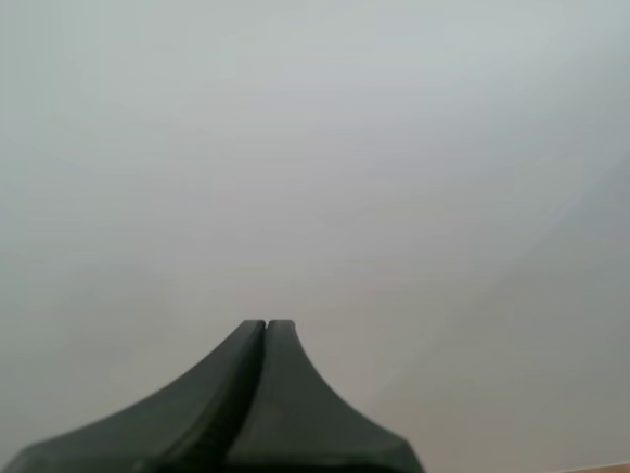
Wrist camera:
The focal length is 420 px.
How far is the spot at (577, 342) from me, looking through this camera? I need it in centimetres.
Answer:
around 56.6 centimetres
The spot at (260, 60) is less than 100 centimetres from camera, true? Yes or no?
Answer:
yes
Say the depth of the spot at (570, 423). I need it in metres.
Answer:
around 0.579 metres
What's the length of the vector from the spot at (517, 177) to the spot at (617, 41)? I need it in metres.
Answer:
around 0.200 metres
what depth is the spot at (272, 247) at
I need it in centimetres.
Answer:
around 53.6 centimetres
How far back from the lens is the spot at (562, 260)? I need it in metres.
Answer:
around 0.549 metres
